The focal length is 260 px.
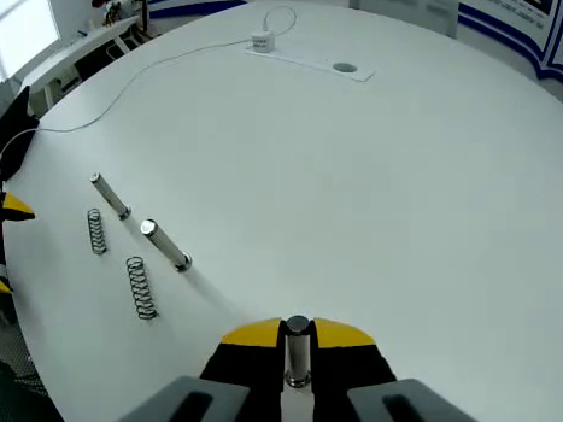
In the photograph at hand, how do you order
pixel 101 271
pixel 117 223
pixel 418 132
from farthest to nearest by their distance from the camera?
1. pixel 418 132
2. pixel 117 223
3. pixel 101 271

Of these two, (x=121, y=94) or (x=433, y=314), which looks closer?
(x=433, y=314)

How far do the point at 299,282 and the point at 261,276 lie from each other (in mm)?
29

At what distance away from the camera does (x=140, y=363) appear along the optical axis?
0.484 ft

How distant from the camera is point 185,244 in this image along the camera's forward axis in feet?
0.67

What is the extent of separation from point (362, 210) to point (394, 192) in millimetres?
40

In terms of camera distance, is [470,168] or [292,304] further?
[470,168]

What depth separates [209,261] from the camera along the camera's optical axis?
195 millimetres

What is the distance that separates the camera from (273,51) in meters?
0.42

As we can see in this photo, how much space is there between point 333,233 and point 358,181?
6.1 cm

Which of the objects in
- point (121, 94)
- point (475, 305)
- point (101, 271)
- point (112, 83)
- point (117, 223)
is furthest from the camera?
point (112, 83)

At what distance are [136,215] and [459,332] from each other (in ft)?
0.99

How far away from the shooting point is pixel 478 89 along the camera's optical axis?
346 mm

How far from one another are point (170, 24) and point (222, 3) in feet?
4.32

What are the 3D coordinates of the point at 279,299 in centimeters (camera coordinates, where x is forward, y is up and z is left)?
(17.5, -6.3, 0.2)

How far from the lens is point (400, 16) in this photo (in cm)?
65.7

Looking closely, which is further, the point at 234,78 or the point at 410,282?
the point at 234,78

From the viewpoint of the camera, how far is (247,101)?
31.9cm

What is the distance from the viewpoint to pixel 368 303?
6.57 inches

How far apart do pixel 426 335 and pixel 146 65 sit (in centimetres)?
68.8

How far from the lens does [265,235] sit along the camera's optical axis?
0.20 metres

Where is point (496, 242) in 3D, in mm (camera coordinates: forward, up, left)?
(178, -33, -203)

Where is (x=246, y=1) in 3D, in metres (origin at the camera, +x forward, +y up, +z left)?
(2.002, 2.194, 0.418)
